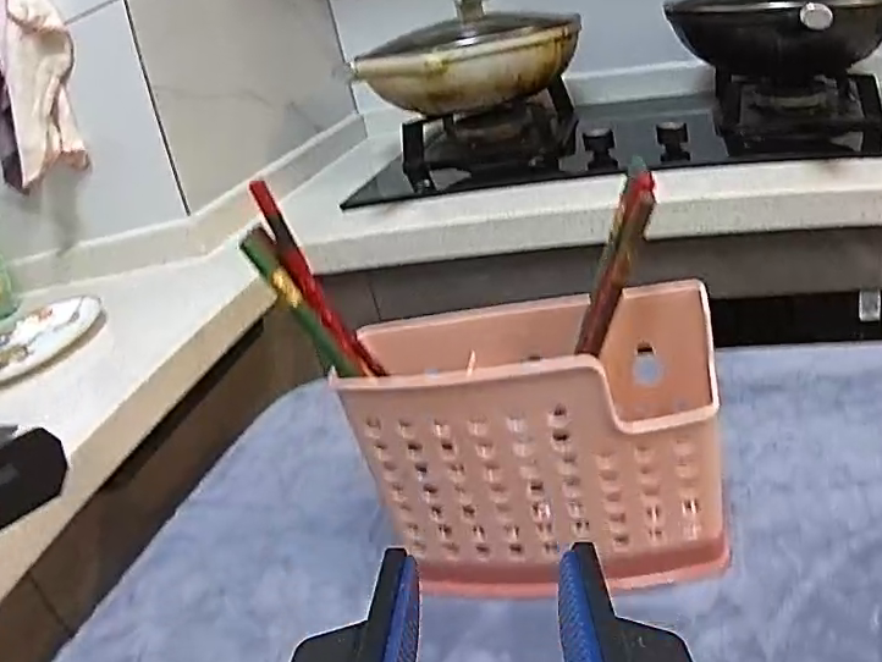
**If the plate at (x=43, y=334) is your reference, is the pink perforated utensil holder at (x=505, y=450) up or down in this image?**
down

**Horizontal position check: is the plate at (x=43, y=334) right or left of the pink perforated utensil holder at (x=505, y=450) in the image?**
left

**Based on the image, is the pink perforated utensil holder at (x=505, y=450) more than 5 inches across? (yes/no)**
Yes.

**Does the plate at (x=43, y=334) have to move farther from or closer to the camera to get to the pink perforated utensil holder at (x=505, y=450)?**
closer

